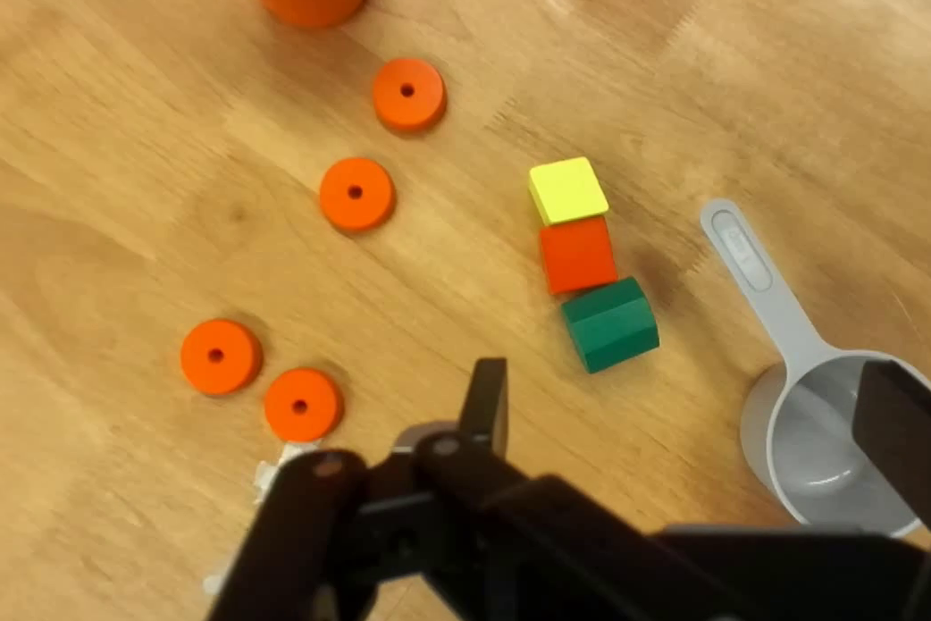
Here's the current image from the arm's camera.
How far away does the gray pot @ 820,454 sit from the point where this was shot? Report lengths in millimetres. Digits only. 345
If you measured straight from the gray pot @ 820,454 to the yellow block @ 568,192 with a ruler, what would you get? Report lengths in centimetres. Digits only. 19.0
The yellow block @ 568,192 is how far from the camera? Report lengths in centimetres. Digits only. 31.0
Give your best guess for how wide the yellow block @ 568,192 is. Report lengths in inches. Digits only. 1.3
